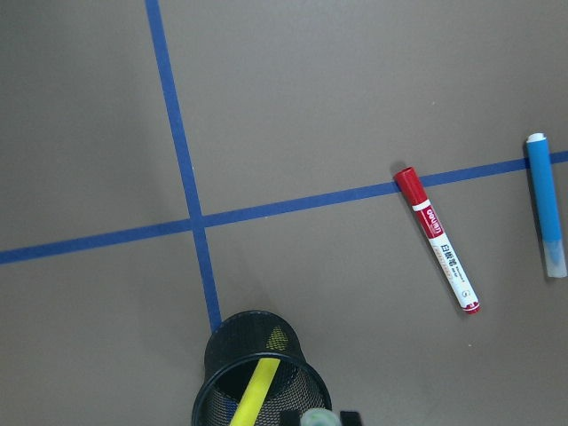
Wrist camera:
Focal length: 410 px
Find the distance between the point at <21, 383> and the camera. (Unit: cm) about 32.6 centimeters
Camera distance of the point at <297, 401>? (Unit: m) about 0.323 meters
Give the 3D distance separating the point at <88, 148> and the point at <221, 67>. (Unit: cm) about 12.2 centimeters
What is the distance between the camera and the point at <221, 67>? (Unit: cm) about 32.9 centimeters
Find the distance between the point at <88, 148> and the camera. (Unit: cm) about 31.9 centimeters
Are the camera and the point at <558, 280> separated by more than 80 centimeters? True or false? false
